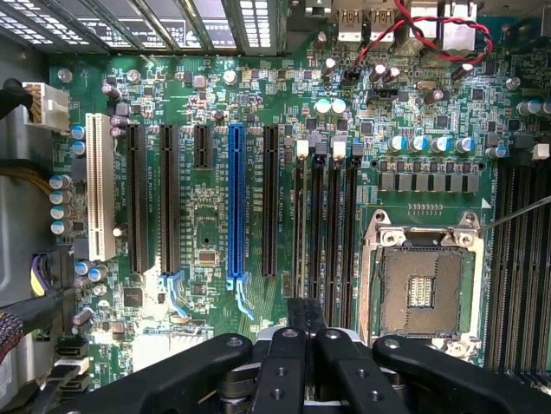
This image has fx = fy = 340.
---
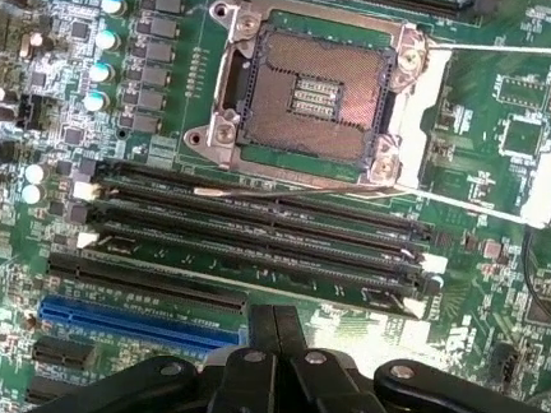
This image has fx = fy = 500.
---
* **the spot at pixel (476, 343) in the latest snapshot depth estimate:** 23.7 cm
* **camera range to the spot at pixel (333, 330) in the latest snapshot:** 23.3 cm
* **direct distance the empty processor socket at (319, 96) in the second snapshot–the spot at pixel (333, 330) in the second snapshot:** 10.5 cm
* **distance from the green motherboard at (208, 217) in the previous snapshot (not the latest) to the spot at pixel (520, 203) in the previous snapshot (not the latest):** 19.1 cm
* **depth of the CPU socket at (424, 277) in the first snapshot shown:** 21.1 cm
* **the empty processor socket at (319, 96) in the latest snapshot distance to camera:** 21.5 cm
